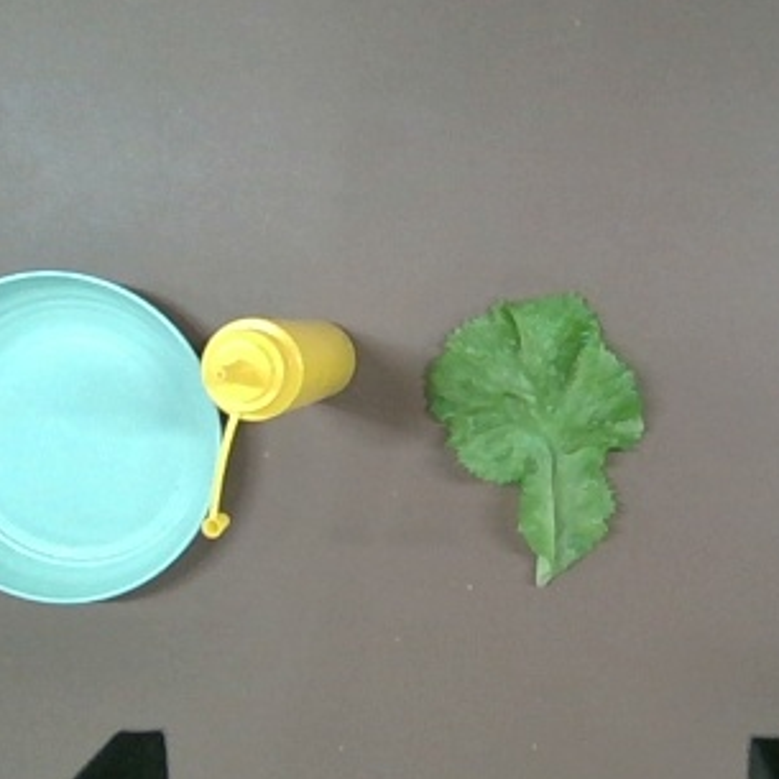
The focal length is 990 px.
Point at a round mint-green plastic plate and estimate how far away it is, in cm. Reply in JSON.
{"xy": [57, 422], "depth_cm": 60.0}
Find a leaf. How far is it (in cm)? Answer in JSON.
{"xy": [535, 397], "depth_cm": 58.2}
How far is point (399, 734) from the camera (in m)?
0.616
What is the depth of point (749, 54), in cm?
56.8
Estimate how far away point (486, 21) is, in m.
0.572
